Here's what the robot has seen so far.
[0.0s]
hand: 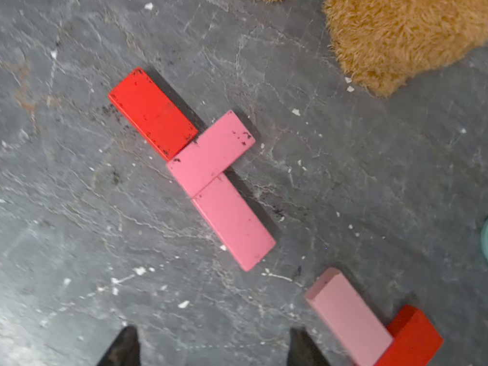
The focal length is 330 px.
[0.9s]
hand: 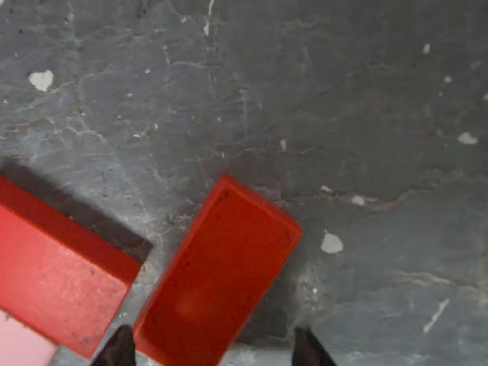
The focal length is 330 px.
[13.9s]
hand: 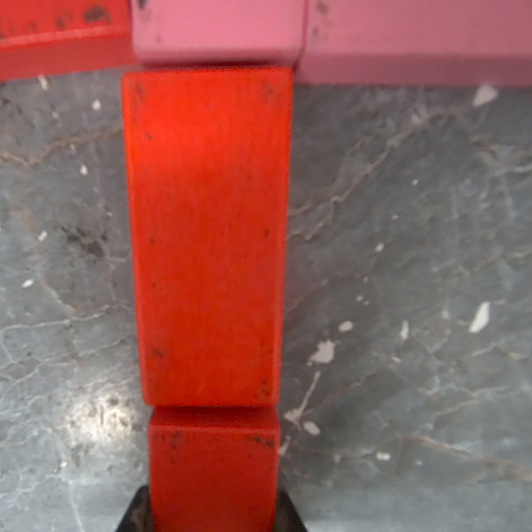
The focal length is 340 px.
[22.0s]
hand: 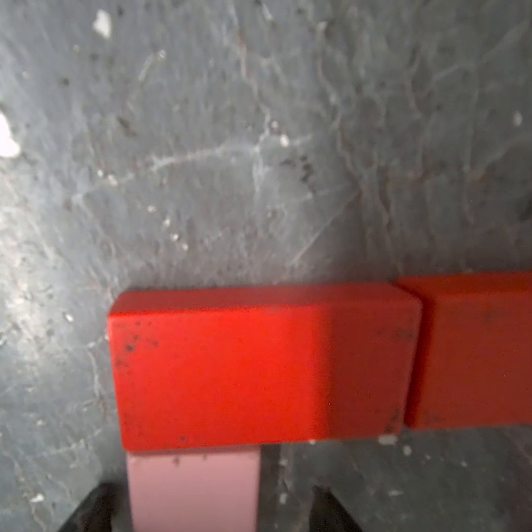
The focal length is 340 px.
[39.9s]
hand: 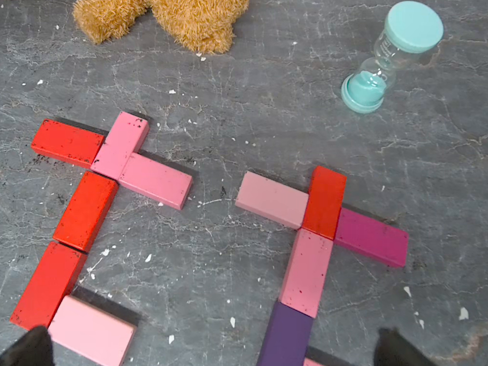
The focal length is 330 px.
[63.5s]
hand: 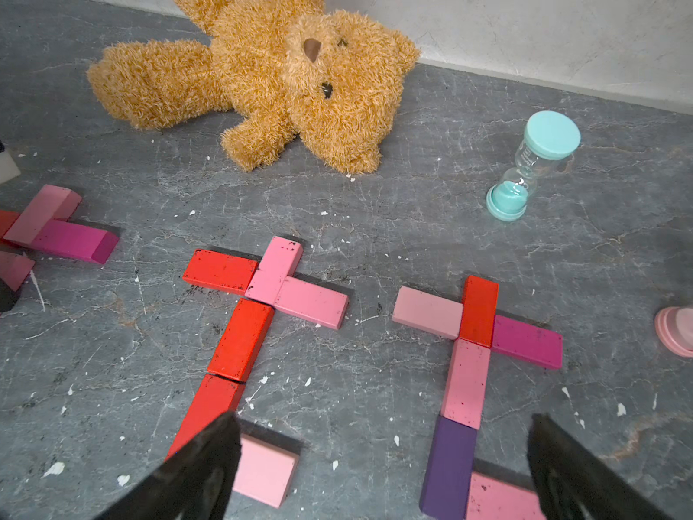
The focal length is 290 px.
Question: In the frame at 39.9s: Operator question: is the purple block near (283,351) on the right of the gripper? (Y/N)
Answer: Y

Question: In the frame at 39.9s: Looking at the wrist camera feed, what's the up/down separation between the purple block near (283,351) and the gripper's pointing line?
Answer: down by 143mm

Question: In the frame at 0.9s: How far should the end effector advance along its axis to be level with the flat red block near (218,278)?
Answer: 13mm

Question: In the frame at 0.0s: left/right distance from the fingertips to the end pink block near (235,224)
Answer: right by 11mm

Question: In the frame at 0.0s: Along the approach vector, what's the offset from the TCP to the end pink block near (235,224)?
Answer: 121mm

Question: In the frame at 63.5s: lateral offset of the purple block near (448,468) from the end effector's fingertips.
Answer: right by 44mm

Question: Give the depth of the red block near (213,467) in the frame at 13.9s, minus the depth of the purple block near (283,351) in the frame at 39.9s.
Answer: -166mm

